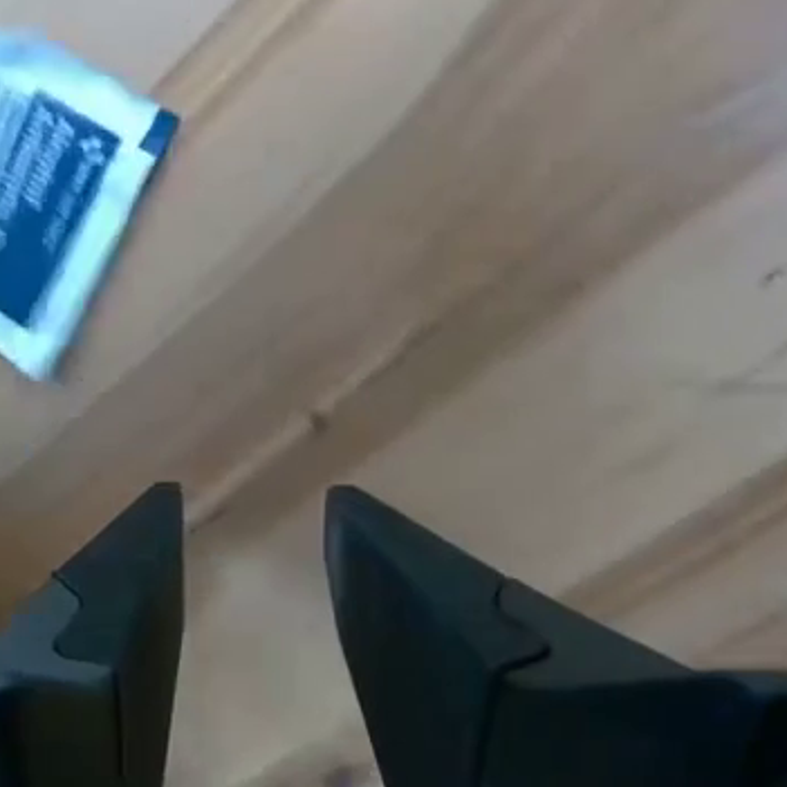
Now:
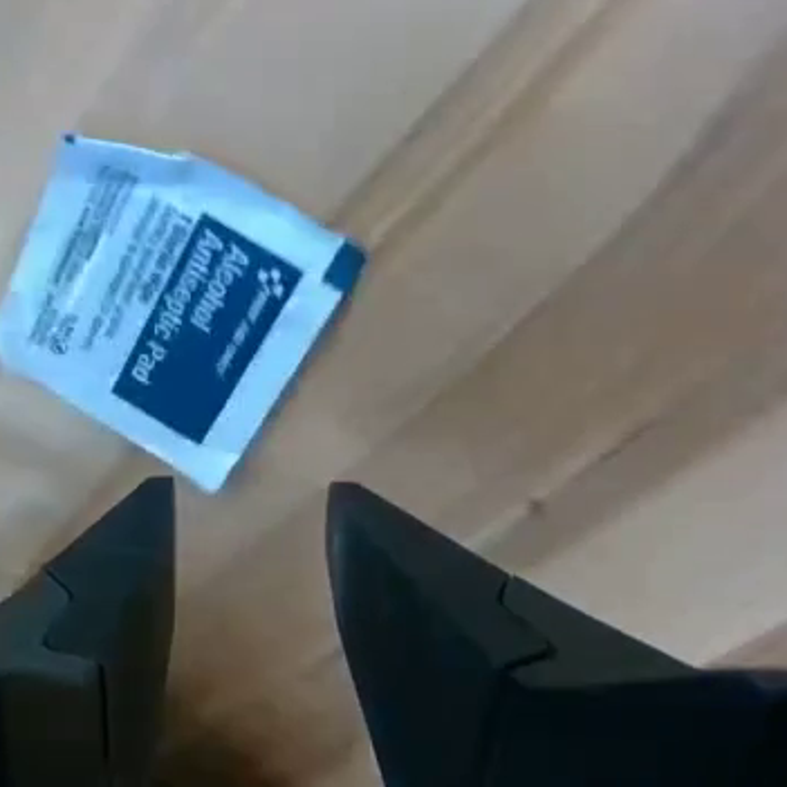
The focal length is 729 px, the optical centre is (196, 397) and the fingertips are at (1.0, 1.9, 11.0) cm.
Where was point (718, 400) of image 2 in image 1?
[488, 311]
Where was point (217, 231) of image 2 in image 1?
[48, 105]
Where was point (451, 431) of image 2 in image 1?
[248, 318]
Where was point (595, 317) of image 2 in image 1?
[378, 203]
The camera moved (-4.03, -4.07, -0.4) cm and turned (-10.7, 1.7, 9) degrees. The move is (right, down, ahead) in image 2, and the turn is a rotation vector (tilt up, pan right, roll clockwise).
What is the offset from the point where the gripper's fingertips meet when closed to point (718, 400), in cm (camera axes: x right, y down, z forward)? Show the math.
Same point in image 1: (488, 311)
Lens distortion: small
Without the rotation = (488, 311) rotated by (10.7, -1.7, -9) degrees = (448, 125)
Disparity in y = 125 - 400 = -275 px
Pixels from centre = 125 - 397 = -272 px
Depth = (focal length * move down - pixels from centre * move ahead) / disparity = (729 * (-4.07) - (-272) * (-0.4)) / (-275) = (-2967.03 - 108.8) / (-275) = -3075.83 / (-275) = 11.2 cm
Right of the camera = (x - centre x) * depth / focal length = (718 - 196) * 11.2 / 729 = 8.0 cm
Down from the camera = (y - centre y) * depth / focal length = (400 - 397) * 11.2 / 729 = 0.0 cm
Offset = (right, down, depth) - fingertips = (8.0, 0.0, 11.2) - (1.0, 1.9, 11.0) = (7.0, -1.9, 0.2) cm
Between the fingers? no
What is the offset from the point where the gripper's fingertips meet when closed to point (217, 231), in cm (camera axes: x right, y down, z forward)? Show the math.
Same point in image 1: (48, 105)
Lens distortion: small
Without the rotation = (48, 105) rotated by (10.7, -1.7, -9) degrees = (-50, -38)
Disparity in y = -38 - 231 = -269 px
Pixels from centre = -38 - 397 = -435 px
Depth = (focal length * move down - pixels from centre * move ahead) / disparity = (729 * (-4.07) - (-435) * (-0.4)) / (-269) = (-2967.03 - 174) / (-269) = -3141.03 / (-269) = 11.7 cm
Right of the camera = (x - centre x) * depth / focal length = (217 - 196) * 11.7 / 729 = 0.3 cm
Down from the camera = (y - centre y) * depth / focal length = (231 - 397) * 11.7 / 729 = -2.7 cm
Offset = (right, down, depth) - fingertips = (0.3, -2.7, 11.7) - (1.0, 1.9, 11.0) = (-0.7, -4.6, 0.7) cm
Between the fingers? no
